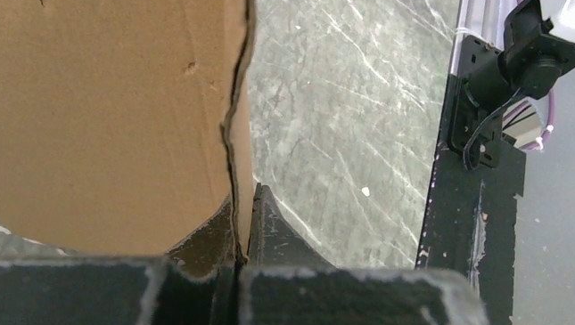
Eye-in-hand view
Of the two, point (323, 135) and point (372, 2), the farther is point (372, 2).
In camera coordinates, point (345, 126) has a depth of 44.3 centimeters.
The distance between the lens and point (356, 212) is 40.9 centimeters.
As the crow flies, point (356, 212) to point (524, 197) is 23.3 centimeters.
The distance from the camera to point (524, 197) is 48.5 centimeters.
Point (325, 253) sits 38.3 centimeters from the camera.
